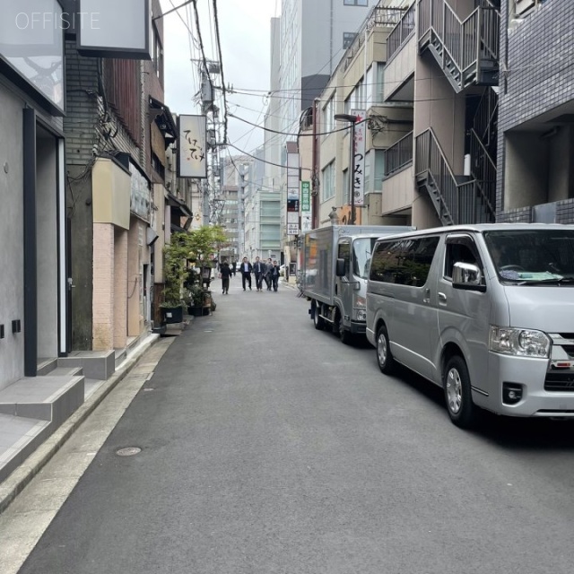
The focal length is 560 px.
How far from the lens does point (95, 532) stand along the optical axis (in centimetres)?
381

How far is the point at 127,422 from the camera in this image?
21.4ft

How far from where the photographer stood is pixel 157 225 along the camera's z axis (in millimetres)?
15953

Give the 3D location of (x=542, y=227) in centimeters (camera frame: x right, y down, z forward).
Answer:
(283, -66, 624)

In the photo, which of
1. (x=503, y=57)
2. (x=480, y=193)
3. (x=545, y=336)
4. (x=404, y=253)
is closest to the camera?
(x=545, y=336)

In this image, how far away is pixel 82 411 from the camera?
6707 millimetres

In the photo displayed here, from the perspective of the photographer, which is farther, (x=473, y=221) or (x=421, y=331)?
(x=473, y=221)

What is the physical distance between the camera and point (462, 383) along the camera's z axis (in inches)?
234

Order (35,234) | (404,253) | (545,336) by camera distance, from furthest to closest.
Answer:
1. (404,253)
2. (35,234)
3. (545,336)

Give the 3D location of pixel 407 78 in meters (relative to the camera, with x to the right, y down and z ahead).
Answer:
(3.93, -6.80, 18.36)

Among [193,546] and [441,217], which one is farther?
[441,217]

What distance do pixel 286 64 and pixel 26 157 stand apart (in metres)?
60.5

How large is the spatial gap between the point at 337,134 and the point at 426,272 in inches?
928

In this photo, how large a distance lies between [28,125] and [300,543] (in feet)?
19.7

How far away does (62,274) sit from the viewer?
8.31 meters

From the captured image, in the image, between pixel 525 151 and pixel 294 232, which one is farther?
pixel 294 232

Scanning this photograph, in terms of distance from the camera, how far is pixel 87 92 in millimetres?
9047

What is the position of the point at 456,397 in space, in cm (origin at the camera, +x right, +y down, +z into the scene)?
(187, 122, 618)

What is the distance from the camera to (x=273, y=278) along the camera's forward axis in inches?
1276

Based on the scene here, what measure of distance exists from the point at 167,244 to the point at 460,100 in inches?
391

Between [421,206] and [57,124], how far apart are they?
39.0ft

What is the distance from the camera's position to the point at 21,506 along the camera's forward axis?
4262mm

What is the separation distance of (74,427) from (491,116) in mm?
12945
